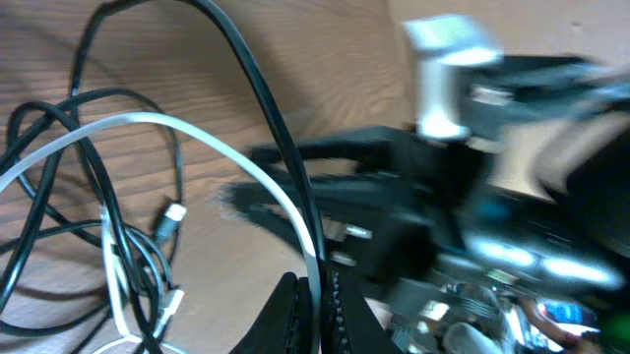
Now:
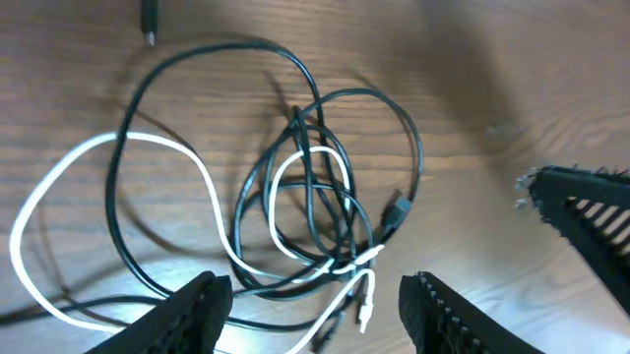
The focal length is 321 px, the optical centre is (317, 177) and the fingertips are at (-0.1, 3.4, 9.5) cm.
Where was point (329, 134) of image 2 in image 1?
[92, 159]
